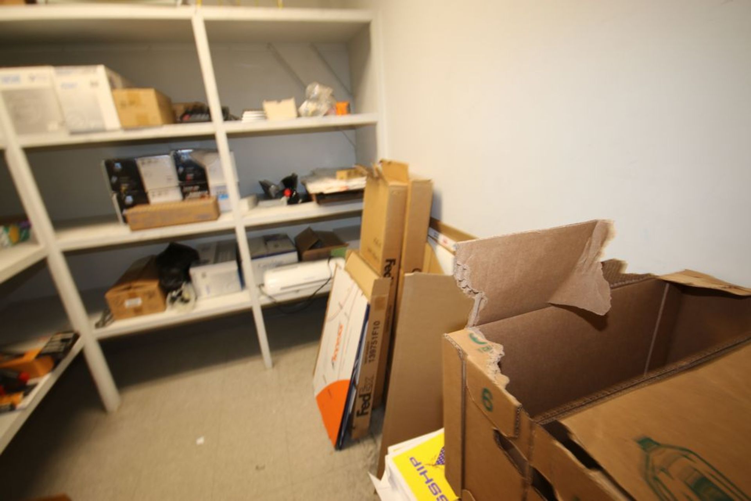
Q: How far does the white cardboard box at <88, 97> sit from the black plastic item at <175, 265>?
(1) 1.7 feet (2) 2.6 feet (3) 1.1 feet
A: 2
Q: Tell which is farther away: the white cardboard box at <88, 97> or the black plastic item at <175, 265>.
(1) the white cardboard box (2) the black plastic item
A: 2
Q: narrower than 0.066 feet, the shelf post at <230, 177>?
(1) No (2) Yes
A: 1
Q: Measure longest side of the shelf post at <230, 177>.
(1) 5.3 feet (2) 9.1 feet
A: 1
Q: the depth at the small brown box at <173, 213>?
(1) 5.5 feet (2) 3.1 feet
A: 1
